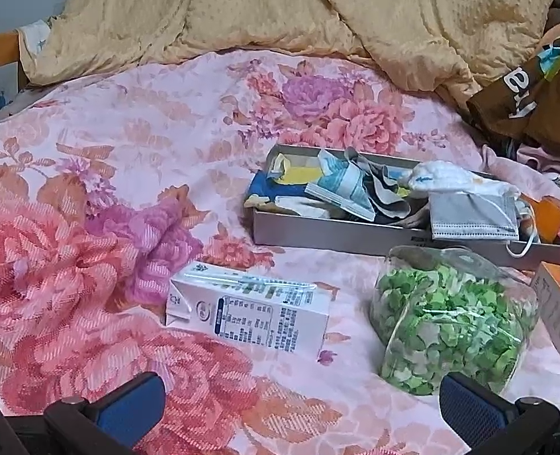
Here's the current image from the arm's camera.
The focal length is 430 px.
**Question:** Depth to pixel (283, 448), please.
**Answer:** approx. 191 millimeters

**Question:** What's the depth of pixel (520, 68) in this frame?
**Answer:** approx. 701 millimeters

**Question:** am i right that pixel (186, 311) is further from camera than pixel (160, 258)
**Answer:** nope

